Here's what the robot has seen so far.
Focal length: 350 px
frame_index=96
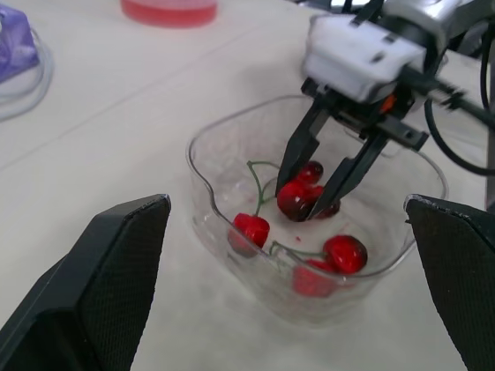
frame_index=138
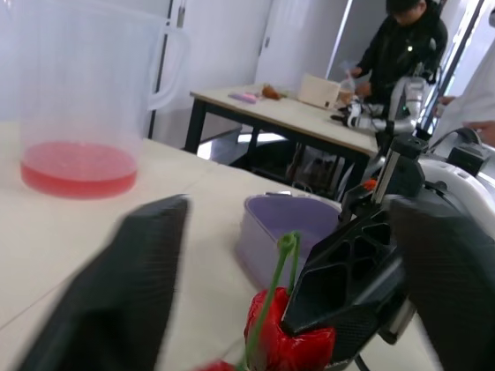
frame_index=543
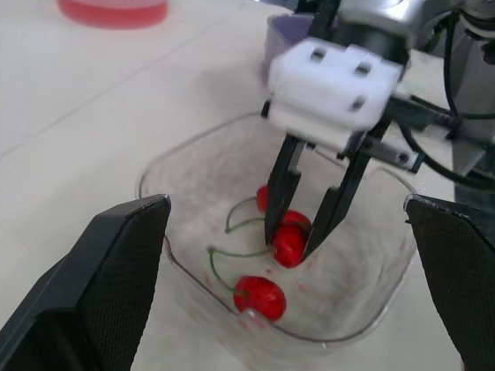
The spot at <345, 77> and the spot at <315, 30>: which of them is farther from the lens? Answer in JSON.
{"answer": "spot at <315, 30>"}
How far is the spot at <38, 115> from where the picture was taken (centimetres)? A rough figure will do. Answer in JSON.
{"answer_cm": 34}
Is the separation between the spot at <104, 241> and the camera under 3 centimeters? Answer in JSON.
{"answer": false}
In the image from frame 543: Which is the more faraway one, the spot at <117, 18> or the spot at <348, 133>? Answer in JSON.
{"answer": "spot at <117, 18>"}
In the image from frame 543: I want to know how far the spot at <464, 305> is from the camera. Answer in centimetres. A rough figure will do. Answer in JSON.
{"answer_cm": 7}
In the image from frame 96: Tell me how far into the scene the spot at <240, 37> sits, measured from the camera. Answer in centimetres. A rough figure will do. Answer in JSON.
{"answer_cm": 55}
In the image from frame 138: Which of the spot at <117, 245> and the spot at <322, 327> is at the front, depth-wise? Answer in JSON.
{"answer": "spot at <117, 245>"}
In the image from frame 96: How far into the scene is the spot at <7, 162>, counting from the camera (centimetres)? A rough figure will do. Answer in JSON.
{"answer_cm": 30}
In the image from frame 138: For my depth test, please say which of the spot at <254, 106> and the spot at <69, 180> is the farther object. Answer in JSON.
{"answer": "spot at <254, 106>"}
